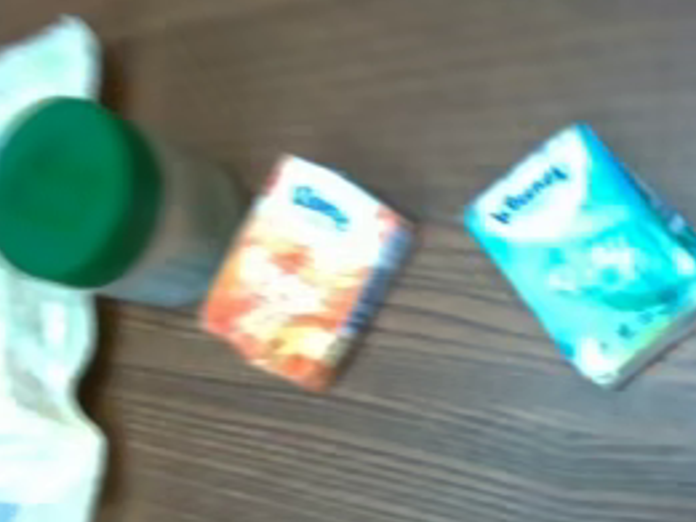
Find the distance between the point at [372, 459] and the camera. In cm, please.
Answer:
32.3 cm.
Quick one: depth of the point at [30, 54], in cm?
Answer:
39.9 cm.
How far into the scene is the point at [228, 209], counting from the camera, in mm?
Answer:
340 mm.
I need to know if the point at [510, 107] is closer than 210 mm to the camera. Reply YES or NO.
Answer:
NO.
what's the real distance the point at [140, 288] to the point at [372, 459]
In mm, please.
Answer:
107 mm.
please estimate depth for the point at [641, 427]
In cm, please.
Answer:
28.8 cm.
